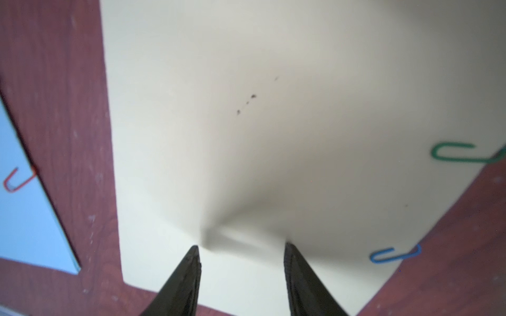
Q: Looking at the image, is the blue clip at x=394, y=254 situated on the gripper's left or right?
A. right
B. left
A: A.
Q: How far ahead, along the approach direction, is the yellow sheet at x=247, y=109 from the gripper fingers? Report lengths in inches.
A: 0.4 in.
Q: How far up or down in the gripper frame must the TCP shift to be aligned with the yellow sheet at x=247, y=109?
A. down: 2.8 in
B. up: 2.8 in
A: B.
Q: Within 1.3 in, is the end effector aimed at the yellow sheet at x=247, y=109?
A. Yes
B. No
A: B.
